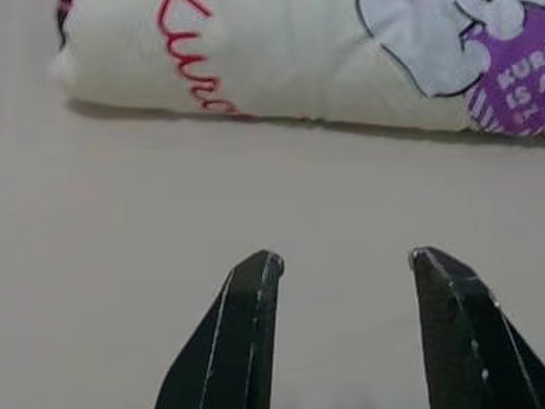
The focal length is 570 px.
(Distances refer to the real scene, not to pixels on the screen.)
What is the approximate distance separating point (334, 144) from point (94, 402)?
8.03 inches

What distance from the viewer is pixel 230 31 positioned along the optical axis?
340 mm

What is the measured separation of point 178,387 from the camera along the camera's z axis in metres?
0.076

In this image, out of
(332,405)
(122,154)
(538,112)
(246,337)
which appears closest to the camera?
(246,337)

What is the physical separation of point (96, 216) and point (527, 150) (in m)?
0.273

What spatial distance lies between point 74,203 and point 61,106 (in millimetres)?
94

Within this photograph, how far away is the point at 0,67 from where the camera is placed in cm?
45.3

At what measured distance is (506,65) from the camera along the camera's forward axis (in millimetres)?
319

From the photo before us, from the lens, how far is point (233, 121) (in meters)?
0.391

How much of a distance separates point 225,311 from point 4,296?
0.923 ft

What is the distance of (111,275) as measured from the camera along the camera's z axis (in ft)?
1.074

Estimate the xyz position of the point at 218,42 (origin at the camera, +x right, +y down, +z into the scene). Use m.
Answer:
(-0.033, -0.099, 0.344)

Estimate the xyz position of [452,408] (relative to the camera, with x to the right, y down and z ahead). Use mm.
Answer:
(27, 31, 86)

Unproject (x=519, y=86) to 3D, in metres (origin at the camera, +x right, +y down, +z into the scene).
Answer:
(0.144, -0.069, 0.323)

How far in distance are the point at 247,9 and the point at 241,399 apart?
299mm

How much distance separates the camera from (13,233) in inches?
13.95

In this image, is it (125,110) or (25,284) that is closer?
(25,284)

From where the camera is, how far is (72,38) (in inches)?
14.46

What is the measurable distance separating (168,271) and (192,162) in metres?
0.080

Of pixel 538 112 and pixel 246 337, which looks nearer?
pixel 246 337

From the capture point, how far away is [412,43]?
12.75 inches

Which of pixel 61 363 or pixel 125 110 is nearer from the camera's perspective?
pixel 61 363

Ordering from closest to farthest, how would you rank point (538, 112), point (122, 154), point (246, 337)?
point (246, 337)
point (538, 112)
point (122, 154)
